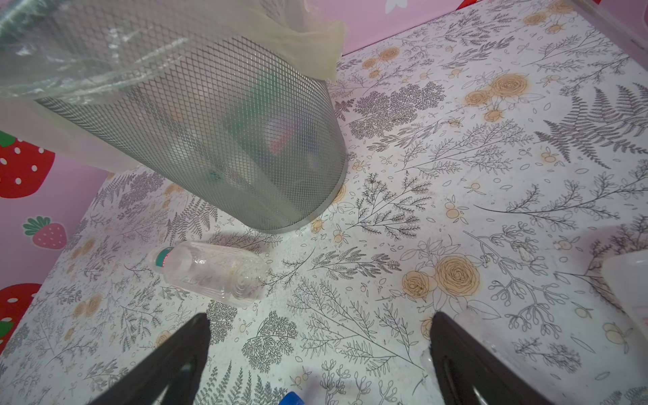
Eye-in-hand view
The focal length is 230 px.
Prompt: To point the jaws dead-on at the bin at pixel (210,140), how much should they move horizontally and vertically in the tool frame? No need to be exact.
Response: left by 9 centimetres / up by 4 centimetres

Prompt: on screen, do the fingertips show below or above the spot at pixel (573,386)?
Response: above

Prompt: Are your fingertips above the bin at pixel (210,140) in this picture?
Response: no

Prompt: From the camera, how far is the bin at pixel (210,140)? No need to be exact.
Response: approx. 19 centimetres

